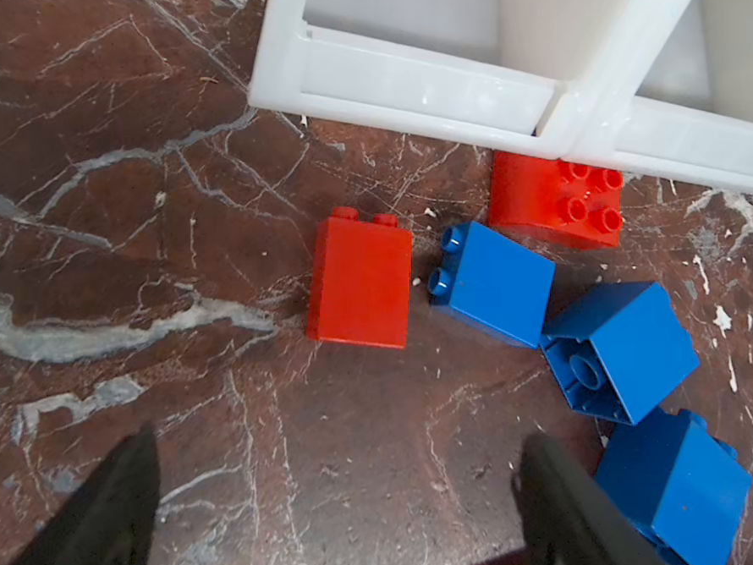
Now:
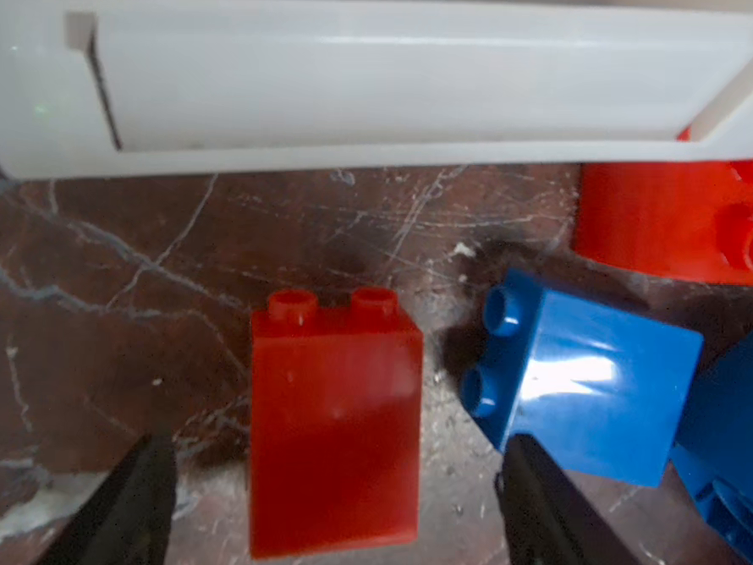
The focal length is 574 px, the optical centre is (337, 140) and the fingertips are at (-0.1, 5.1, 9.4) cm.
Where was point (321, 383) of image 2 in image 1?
[359, 251]
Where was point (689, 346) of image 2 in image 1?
[548, 267]
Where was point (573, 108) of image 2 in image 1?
[483, 109]
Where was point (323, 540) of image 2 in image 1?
[356, 337]
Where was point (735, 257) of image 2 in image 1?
[563, 214]
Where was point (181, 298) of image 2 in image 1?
[282, 209]
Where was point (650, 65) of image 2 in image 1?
[513, 93]
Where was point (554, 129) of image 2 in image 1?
[476, 121]
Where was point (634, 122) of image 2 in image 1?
[510, 124]
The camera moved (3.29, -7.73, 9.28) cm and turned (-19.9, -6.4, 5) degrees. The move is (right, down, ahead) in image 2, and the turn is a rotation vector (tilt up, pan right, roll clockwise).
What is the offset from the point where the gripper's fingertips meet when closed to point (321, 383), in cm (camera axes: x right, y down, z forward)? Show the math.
Match in image 1: (359, 251)
Lens distortion: small
With the camera's turn undone = (359, 251) rotated by (19.9, 6.4, -5) degrees = (425, 44)
Disparity in y = 44 - 383 = -339 px
Pixels from centre = 44 - 140 = -96 px
Depth = (focal length * move down - pixels from centre * move ahead) / disparity = (574 * (-7.73) - (-96) * 9.28) / (-339) = (-4437.02 - (-890.88)) / (-339) = -3546.14 / (-339) = 10.5 cm
Right of the camera ~ -0.3 cm
Down from the camera ~ 4.2 cm
Offset = (right, down, depth) - fingertips = (-0.3, 4.2, 10.5) - (-0.1, 5.1, 9.4) = (-0.2, -0.9, 1.1) cm
If I closed now, would that point be between the fingertips? maybe
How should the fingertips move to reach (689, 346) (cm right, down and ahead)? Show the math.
Match in image 1: (548, 267)
Lens distortion: small
With the camera's turn undone = (548, 267) rotated by (19.9, 6.4, -5) degrees = (624, 44)
Disparity in y = 44 - 346 = -302 px
Pixels from centre = 44 - 140 = -96 px
Depth = (focal length * move down - pixels from centre * move ahead) / disparity = (574 * (-7.73) - (-96) * 9.28) / (-302) = (-4437.02 - (-890.88)) / (-302) = -3546.14 / (-302) = 11.7 cm
Right of the camera ~ 7.2 cm
Down from the camera ~ 4.0 cm
Offset = (right, down, depth) - fingertips = (7.2, 4.0, 11.7) - (-0.1, 5.1, 9.4) = (7.3, -1.1, 2.3) cm
If I closed now, would that point be between the fingertips? no
